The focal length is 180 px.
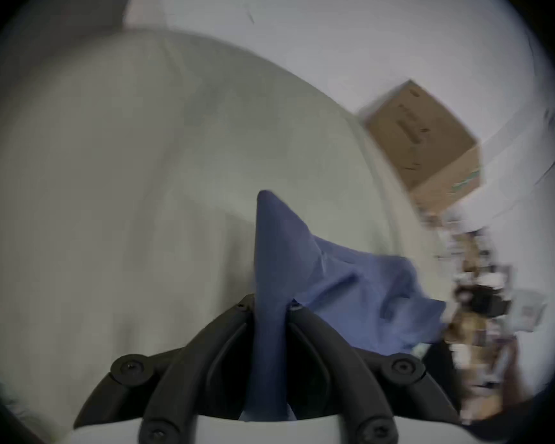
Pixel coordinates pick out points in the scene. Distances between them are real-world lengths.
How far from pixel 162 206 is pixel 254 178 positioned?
0.389ft

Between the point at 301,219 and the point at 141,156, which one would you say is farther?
the point at 301,219

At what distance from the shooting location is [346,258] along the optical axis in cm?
25.4

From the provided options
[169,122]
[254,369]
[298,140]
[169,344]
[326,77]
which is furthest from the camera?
[326,77]

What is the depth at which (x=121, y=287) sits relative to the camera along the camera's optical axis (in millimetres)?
98

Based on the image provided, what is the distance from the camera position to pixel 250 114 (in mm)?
294

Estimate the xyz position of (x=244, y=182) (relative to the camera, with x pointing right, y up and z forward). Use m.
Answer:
(-0.039, 0.047, 0.212)

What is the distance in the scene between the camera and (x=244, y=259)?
170 millimetres

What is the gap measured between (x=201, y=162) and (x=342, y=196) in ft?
0.869

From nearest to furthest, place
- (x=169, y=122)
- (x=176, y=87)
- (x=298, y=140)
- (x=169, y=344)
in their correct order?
(x=169, y=344), (x=169, y=122), (x=176, y=87), (x=298, y=140)

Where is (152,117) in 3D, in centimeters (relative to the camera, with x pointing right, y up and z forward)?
(-15.7, 13.4, 17.0)

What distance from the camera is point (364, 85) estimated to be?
2.630ft

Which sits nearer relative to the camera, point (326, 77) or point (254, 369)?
point (254, 369)

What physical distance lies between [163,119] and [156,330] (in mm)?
233

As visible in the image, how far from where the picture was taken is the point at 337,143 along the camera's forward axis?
501 millimetres

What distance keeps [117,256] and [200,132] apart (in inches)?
7.05

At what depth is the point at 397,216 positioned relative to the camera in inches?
21.55

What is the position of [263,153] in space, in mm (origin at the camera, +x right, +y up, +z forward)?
(-20, 103, 261)

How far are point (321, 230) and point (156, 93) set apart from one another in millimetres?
325

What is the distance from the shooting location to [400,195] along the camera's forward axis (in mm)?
786

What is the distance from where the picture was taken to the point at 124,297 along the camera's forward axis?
0.315 feet

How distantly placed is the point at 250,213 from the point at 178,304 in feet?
0.382

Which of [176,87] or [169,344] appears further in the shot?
[176,87]
